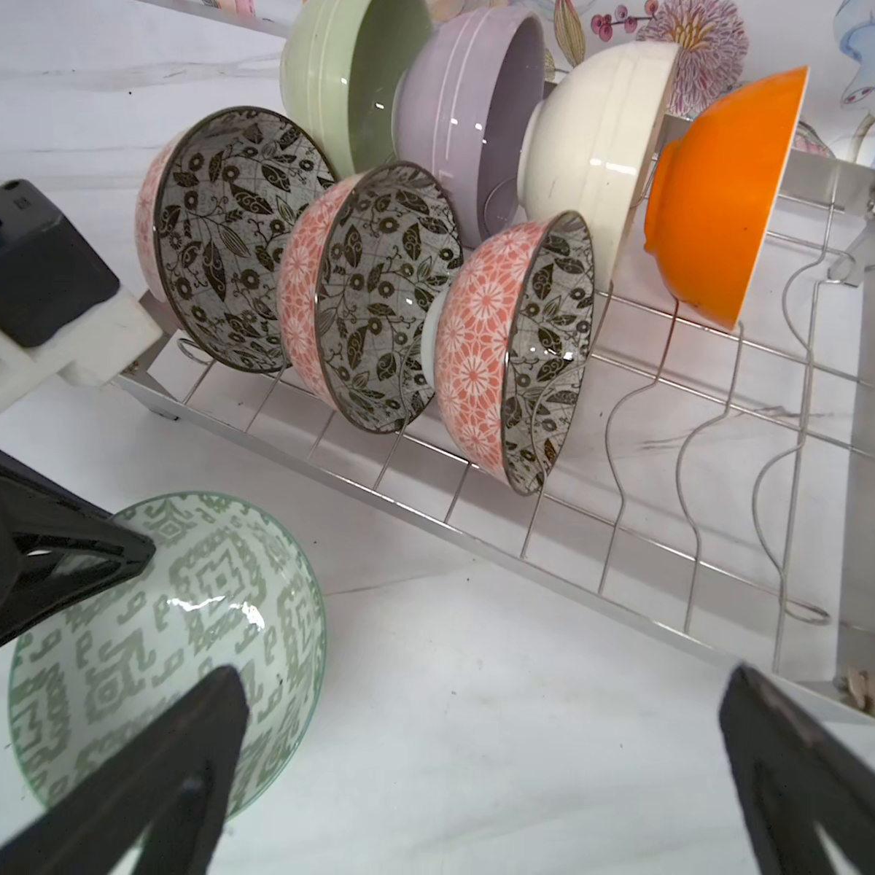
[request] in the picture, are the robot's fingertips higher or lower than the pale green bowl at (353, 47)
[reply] lower
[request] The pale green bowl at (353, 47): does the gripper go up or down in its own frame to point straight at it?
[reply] up
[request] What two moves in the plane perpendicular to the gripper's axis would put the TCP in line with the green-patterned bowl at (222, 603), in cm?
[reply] 12.5 centimeters left, 10.0 centimeters down
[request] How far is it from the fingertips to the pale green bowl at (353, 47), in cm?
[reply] 26.8 centimeters
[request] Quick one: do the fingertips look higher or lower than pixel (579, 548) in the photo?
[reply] lower
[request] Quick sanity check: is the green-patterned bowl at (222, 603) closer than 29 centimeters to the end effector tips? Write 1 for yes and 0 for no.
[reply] 1
